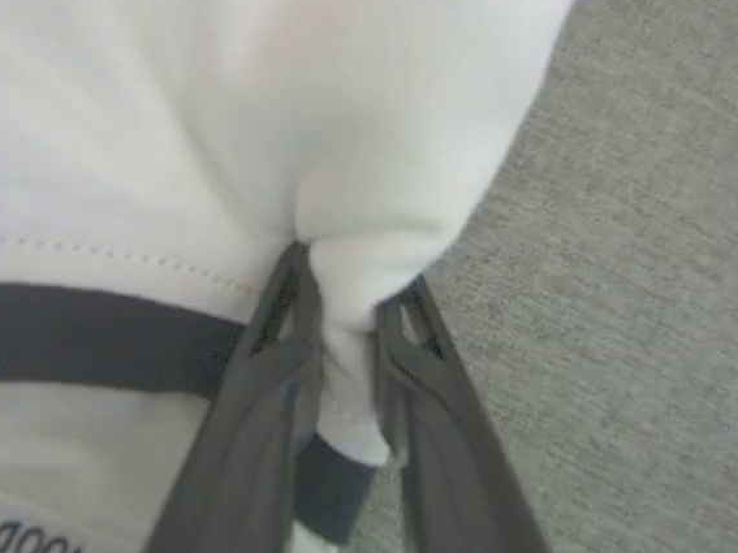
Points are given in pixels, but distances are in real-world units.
Please estimate how far the spot at x=457, y=297 lies from the spot at x=686, y=279. Tell me briefly.
=> 1.5 inches
Work out how far the spot at x=604, y=491 is from the camera's viewpoint. Tell me briefly.
=> Approximately 4.6 inches.
please estimate depth for the spot at x=728, y=164
Answer in a sentence.
=> It's 4.4 inches away.
